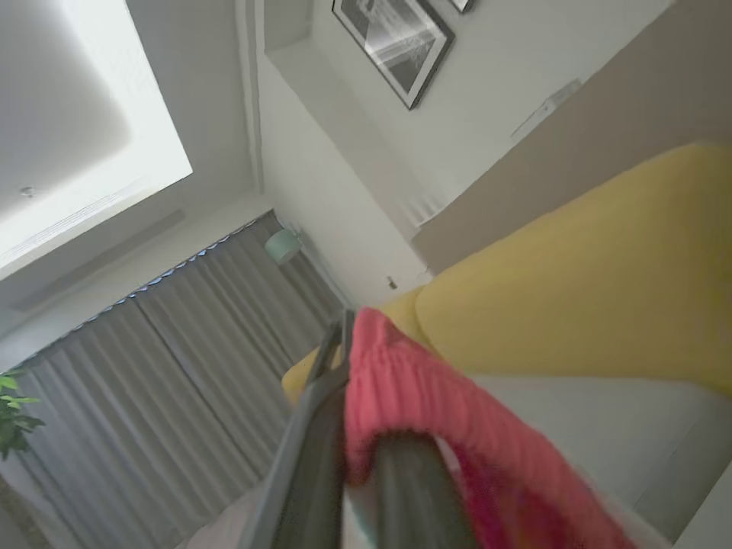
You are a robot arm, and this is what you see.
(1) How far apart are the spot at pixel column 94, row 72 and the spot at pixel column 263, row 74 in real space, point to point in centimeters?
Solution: Somewhere around 92 centimeters.
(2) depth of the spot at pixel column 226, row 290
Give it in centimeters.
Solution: 361 centimeters from the camera.
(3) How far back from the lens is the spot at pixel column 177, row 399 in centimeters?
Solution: Close to 325 centimeters.
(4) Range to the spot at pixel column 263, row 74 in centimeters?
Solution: Approximately 226 centimeters.
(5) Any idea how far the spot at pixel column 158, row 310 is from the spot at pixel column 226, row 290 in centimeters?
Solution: Looks like 64 centimeters.
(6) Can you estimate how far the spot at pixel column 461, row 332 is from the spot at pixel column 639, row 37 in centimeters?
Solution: About 94 centimeters apart.
